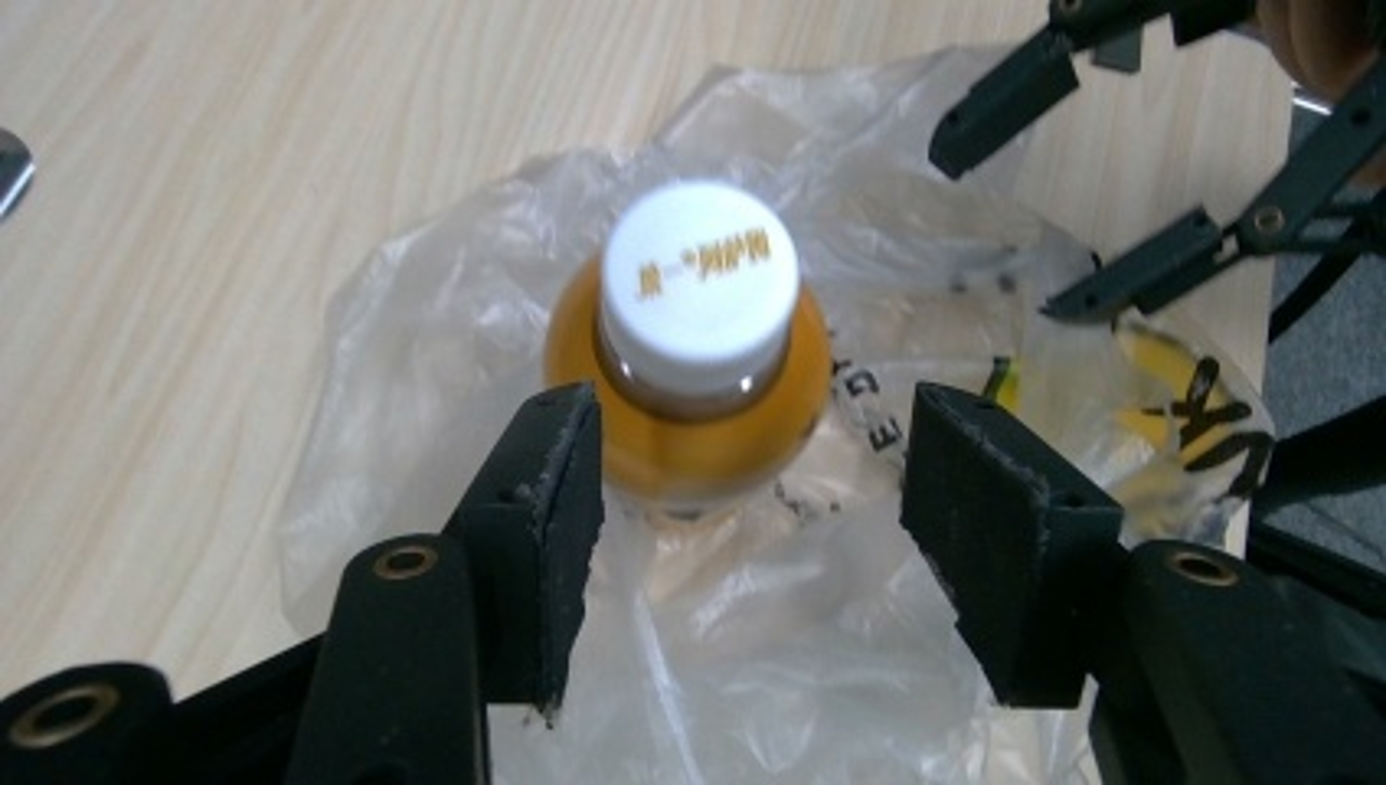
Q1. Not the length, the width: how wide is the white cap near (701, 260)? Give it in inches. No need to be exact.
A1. About 1 inch.

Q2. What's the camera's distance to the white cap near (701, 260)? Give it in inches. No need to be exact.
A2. The camera is 4 inches from the white cap near (701, 260).

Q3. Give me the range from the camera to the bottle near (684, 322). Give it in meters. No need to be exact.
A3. Somewhere near 0.10 meters.

